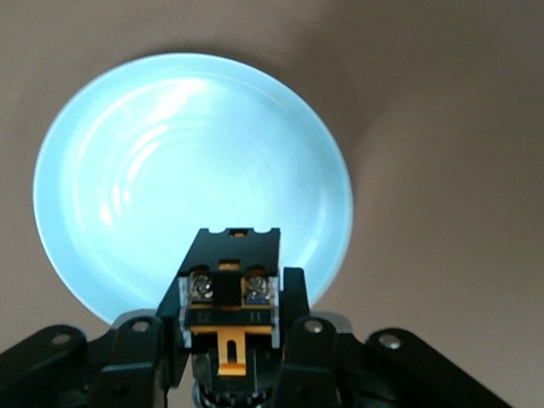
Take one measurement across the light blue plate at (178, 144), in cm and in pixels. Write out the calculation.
Real size ≈ 18.1 cm
Edges: (34, 198), (344, 167)
Size in pixels = sqrt((344 - 34)^2 + (198 - 167)^2) = 312 px
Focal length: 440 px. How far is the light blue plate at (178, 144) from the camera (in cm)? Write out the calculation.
Distance = focal length * real size / size in pixels = 440 * 18.1 / 312 = 25.5 cm
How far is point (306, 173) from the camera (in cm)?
26.2
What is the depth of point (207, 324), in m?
0.116
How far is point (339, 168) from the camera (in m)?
0.253
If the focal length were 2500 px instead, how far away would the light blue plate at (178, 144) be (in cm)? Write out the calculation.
Distance = focal length * real size / size in pixels = 2500 * 18.1 / 312 = 145.0 cm
